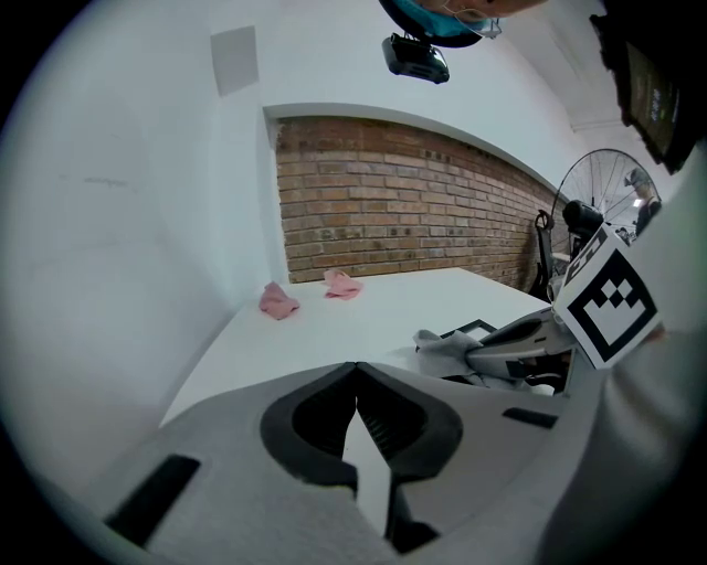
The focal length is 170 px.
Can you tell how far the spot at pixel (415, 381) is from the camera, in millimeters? 72
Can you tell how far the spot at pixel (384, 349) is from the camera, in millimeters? 237
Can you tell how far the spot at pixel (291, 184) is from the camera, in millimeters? 608
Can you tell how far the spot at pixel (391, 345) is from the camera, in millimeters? 243
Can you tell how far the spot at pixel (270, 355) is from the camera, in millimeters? 227
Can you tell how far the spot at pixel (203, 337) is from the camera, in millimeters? 312
